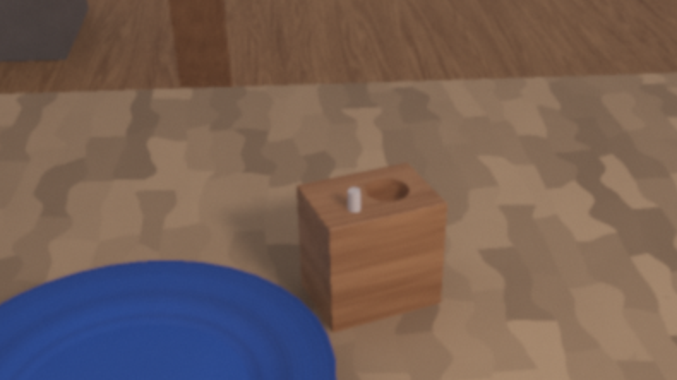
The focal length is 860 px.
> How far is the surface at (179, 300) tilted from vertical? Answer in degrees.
roughly 71°
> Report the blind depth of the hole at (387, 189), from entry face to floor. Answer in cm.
roughly 0.8 cm
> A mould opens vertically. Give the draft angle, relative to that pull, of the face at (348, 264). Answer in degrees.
roughly 0°
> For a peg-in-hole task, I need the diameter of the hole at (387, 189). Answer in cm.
roughly 2.3 cm
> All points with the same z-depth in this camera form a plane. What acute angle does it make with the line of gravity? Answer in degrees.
roughly 30°
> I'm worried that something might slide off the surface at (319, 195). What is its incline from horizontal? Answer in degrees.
roughly 1°
